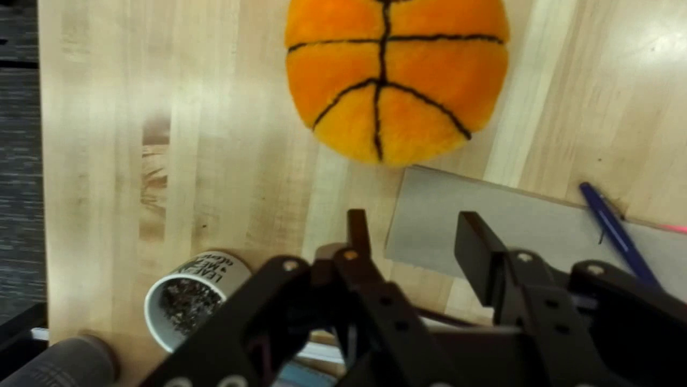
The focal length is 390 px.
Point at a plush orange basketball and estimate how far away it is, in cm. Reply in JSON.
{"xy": [397, 62], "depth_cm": 19.8}
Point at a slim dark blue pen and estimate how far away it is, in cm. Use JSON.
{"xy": [604, 215], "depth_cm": 28.0}
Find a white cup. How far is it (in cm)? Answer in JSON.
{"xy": [213, 267], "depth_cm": 32.7}
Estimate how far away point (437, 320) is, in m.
0.33
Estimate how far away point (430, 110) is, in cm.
20.2
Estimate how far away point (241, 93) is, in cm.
32.2
